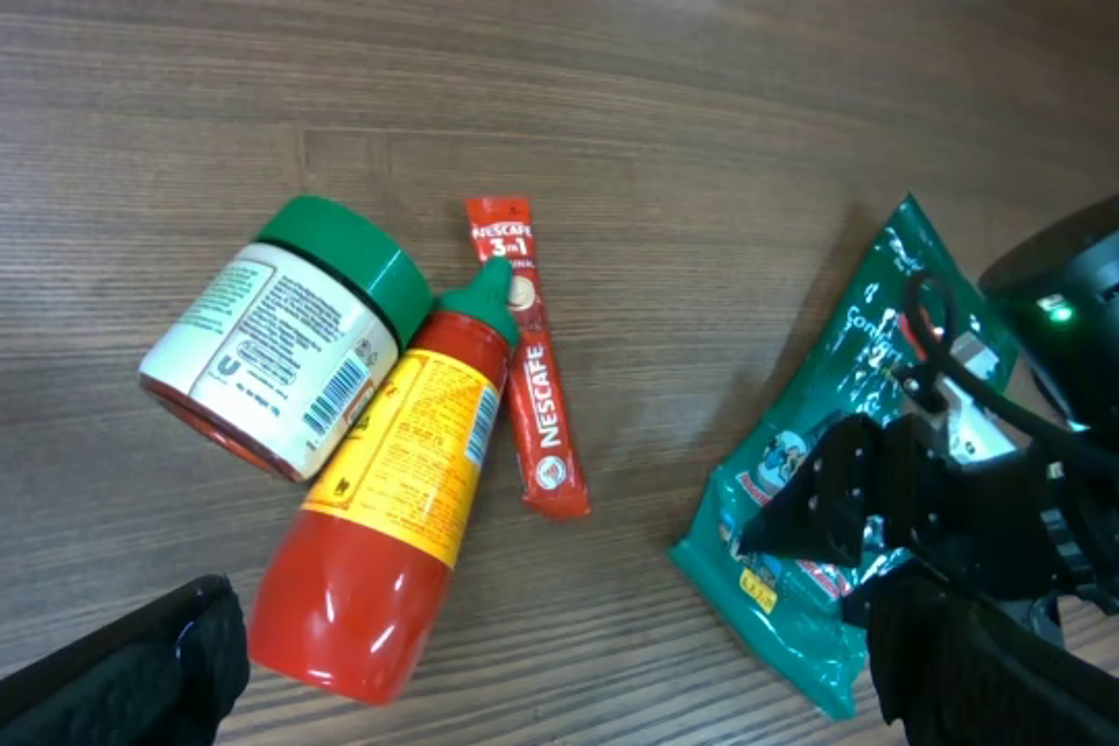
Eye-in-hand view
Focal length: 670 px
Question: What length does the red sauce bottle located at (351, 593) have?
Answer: 0.177 meters

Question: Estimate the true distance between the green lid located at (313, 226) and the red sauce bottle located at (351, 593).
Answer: 0.121 meters

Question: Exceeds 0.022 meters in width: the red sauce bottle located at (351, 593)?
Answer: yes

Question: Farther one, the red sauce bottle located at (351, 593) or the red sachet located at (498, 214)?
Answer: the red sachet

